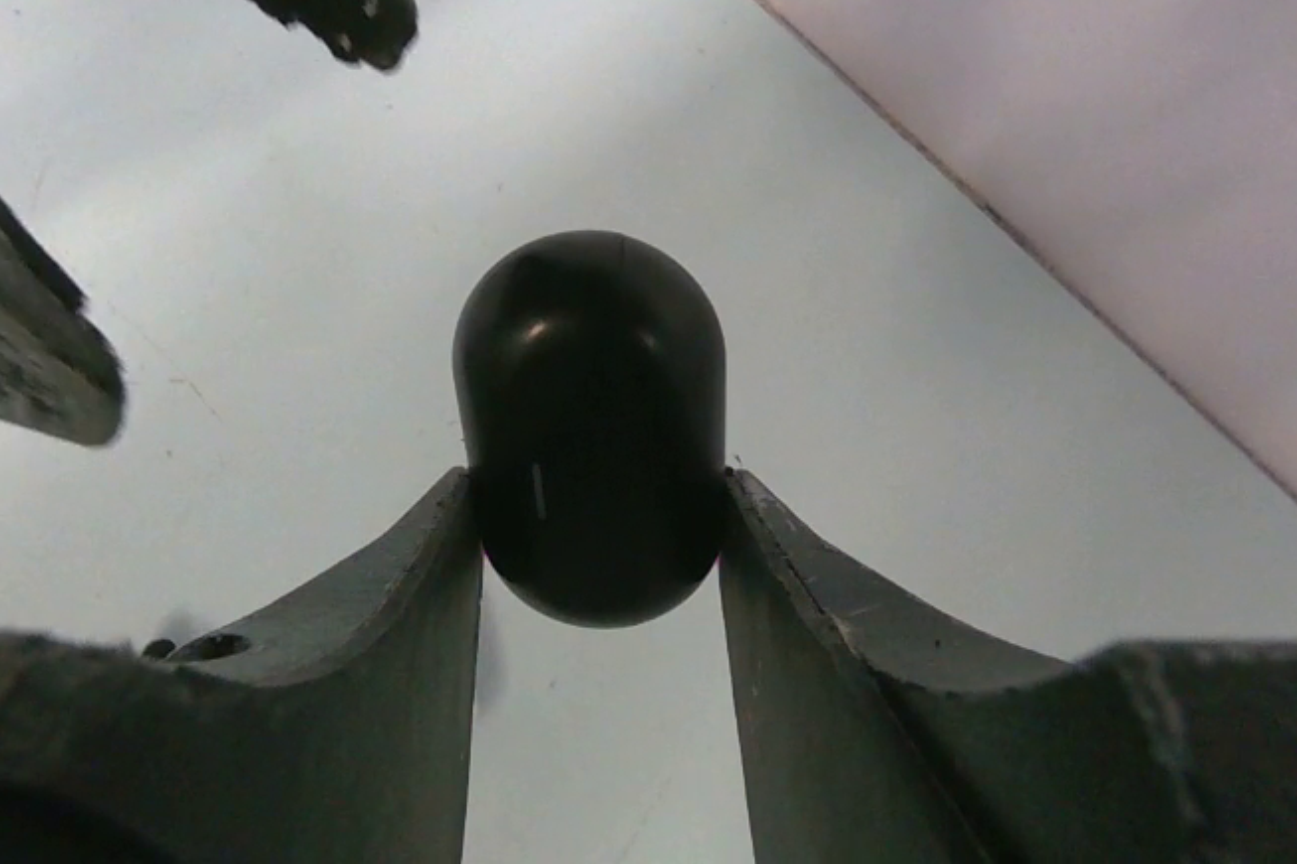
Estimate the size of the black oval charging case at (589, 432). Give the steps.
True size ≈ 6.2 cm
Endpoints: (587, 231), (592, 626)
Size in the image = sqrt((592 - 587)^2 + (626 - 231)^2) = 395 px
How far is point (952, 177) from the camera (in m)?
0.51
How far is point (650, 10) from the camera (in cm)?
51.2
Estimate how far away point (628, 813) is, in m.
0.36
